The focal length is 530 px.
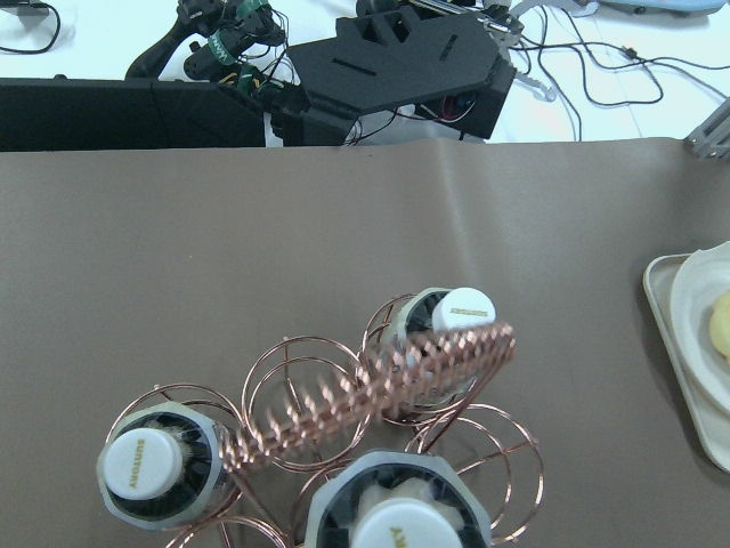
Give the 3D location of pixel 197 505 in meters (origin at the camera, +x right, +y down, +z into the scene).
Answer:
(-0.083, 0.113, 0.264)

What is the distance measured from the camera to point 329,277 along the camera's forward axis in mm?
514

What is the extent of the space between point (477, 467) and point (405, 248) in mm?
216

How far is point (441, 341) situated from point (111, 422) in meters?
0.308

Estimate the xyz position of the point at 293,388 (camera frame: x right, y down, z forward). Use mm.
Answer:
(-63, 98, 467)

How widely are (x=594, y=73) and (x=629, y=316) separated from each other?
813 millimetres

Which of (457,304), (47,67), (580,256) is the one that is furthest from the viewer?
(47,67)

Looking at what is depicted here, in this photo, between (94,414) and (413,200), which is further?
(413,200)

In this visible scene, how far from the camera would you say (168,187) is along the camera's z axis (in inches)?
20.99

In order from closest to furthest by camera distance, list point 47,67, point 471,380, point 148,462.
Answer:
point 148,462, point 471,380, point 47,67

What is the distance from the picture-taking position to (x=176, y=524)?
0.862 ft

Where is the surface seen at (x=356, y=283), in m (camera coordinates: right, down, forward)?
(-0.009, 0.006, 0.514)

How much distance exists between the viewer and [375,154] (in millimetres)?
581

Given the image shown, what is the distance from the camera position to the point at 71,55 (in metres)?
1.075

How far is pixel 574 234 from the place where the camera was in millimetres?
568

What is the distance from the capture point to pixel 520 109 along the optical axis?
106.9cm

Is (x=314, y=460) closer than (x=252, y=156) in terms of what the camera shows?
Yes

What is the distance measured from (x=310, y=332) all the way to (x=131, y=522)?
249 millimetres

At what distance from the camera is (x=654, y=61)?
46.80 inches

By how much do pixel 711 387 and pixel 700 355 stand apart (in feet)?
0.104

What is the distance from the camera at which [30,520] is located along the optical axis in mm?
401

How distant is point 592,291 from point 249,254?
1.139ft

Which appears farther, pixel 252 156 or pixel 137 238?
pixel 252 156
